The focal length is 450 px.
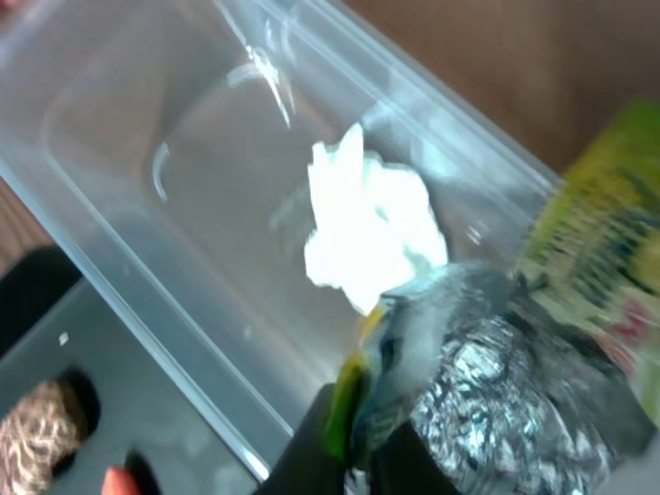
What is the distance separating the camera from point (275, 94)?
0.27 metres

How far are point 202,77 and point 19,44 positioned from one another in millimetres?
99

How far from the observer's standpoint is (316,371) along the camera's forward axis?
238mm

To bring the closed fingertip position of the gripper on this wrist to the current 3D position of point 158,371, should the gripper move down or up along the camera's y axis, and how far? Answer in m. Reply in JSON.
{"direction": "down", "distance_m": 0.037}

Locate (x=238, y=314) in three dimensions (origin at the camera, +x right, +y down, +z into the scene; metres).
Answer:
(-0.051, 0.037, 0.253)

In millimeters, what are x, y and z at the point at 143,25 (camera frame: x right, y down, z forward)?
(-111, -132, 270)

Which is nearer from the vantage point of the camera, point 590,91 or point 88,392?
point 590,91

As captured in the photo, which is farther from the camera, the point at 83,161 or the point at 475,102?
the point at 83,161

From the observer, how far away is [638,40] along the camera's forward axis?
232mm

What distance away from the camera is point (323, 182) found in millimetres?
235

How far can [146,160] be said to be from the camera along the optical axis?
0.28 meters

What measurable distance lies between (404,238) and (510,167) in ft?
0.23

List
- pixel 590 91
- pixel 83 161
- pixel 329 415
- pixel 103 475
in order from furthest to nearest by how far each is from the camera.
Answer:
pixel 83 161, pixel 103 475, pixel 590 91, pixel 329 415

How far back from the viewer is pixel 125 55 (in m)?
0.27

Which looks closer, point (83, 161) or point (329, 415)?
point (329, 415)

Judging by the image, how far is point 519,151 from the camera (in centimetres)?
23.4

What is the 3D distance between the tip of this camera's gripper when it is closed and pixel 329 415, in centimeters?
2.3

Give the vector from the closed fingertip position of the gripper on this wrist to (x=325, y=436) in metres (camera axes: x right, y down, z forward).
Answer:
(-0.005, -0.005, -0.027)

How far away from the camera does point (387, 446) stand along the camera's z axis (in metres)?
0.07

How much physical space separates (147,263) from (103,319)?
44 millimetres

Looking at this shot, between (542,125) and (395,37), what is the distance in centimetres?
9.9

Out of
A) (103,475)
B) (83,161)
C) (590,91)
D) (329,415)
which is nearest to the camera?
(329,415)

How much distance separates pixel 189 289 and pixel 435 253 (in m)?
0.14

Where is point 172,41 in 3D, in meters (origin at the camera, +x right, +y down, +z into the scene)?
(-0.095, -0.125, 0.275)

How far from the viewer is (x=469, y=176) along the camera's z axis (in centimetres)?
23.5

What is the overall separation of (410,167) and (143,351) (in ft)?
0.60

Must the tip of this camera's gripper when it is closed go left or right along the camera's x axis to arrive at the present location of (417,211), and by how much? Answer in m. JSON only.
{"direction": "right", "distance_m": 0.040}
